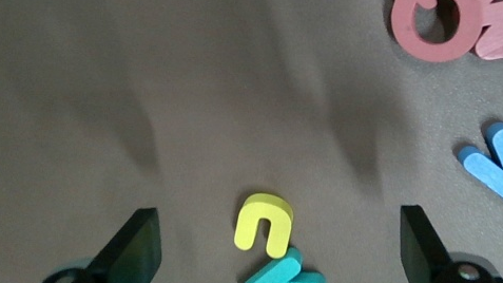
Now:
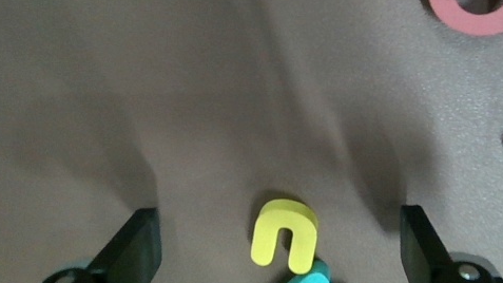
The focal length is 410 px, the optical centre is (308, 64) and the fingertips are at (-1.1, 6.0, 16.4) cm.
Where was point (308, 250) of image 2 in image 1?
[283, 238]
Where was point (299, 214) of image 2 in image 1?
[277, 207]
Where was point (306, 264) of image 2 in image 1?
[281, 250]
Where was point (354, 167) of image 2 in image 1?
[327, 168]
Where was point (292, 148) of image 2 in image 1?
[276, 148]
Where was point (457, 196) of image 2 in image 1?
[413, 197]
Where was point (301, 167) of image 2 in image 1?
[281, 166]
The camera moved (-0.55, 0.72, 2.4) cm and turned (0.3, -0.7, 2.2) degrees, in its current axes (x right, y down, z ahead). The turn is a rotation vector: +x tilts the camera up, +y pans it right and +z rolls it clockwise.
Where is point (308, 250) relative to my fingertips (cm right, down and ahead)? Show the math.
In image 1: (283, 238)
Lens distortion: small
Without the rotation = (283, 238) rotated by (-0.3, 0.7, -2.2) degrees = (295, 241)
Parallax in x = 295 - 308 = -13 px
Pixels from centre = 295 - 308 = -13 px
Depth = (focal length * move right - pixels from centre * move ahead) / parallax = (410 * (-0.55) - (-13) * 2.4) / (-13) = (-225.5 - (-31.2)) / (-13) = -194.3 / (-13) = 14.9 cm
Right of the camera = (x - centre x) * depth / focal length = (308 - 308) * 14.9 / 410 = 0.0 cm
Down from the camera = (y - centre y) * depth / focal length = (250 - 64) * 14.9 / 410 = 6.8 cm
From the fingertips = (right, down, depth) - fingertips = (0.0, 6.8, 14.9) - (-1.1, 6.0, 16.4) = (1.1, 0.8, -1.5) cm
Between the fingers? yes
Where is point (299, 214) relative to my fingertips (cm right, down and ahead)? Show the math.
In image 1: (277, 207)
Lens distortion: small, but there's too little parallax to triangulate reliably
Estimated depth ≈ 14.7 cm
Right of the camera = (x - centre x) * depth / focal length = (299 - 308) * 14.7 / 410 = -0.3 cm
Down from the camera = (y - centre y) * depth / focal length = (214 - 64) * 14.7 / 410 = 5.4 cm
From the fingertips = (right, down, depth) - fingertips = (-0.3, 5.4, 14.7) - (-1.1, 6.0, 16.4) = (0.8, -0.6, -1.7) cm
Between the fingers? yes
